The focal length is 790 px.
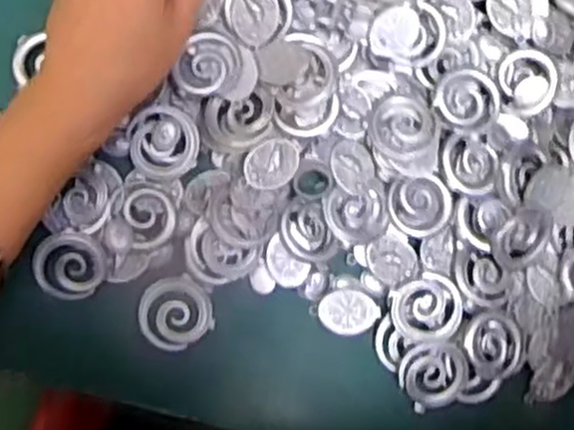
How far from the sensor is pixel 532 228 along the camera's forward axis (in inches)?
17.95

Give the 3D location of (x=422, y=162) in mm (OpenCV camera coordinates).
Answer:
(75, -29, 443)

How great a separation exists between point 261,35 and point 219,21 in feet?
0.080

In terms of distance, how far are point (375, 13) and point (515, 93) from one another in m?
0.093

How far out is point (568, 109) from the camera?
46.8 centimetres

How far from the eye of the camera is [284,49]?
0.436 metres

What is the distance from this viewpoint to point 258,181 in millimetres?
433

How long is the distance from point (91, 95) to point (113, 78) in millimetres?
14

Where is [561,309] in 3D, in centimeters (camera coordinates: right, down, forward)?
(15.8, 5.4, 46.3)

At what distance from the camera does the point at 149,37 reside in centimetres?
38.8

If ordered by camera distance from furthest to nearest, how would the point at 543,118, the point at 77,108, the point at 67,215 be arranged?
the point at 543,118 > the point at 67,215 > the point at 77,108

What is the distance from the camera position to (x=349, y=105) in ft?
1.466

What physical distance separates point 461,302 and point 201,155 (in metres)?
0.170

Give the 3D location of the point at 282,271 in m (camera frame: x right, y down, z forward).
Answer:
(-0.003, 0.031, 0.440)

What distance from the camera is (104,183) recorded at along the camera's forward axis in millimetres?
427

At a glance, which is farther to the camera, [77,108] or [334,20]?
[334,20]

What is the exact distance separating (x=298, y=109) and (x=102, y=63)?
11.0 centimetres

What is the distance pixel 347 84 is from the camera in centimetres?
44.9

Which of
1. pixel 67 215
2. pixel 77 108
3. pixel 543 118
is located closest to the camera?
pixel 77 108

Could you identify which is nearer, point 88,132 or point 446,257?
point 88,132

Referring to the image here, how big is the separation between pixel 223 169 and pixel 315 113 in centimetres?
6.0

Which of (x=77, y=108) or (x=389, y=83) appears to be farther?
(x=389, y=83)

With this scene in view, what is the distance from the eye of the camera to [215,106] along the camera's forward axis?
1.426 ft
